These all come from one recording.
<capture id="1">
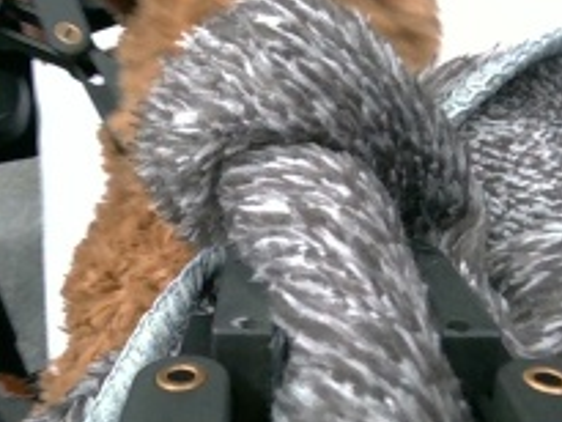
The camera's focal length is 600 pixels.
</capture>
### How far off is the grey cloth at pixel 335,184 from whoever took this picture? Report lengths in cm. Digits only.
8.5

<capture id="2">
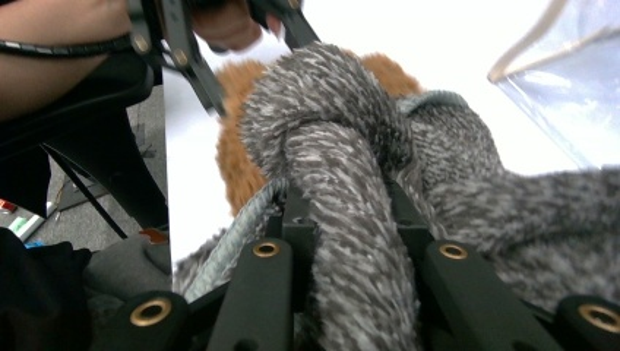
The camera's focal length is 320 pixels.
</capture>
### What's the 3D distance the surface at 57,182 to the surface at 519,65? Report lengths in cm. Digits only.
161.9

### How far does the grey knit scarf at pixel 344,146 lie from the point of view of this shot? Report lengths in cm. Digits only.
8.6

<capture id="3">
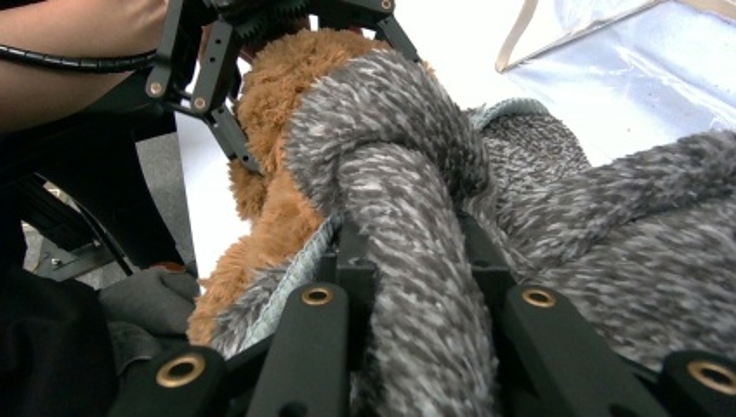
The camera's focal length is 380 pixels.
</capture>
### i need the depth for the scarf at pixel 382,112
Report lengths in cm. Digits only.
8.7

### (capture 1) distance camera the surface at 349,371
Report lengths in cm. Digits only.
6.8

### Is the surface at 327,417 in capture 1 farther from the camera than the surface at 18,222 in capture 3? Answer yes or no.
no

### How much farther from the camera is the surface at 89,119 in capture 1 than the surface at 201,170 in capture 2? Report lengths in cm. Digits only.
12.4

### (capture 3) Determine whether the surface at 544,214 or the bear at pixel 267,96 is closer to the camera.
surface at 544,214

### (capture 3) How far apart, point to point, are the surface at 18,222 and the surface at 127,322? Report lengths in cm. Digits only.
115.9

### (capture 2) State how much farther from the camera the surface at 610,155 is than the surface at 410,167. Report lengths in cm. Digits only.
10.5

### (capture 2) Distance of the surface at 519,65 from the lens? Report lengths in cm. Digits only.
27.9

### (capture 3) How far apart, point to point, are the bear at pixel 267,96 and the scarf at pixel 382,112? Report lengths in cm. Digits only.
11.5

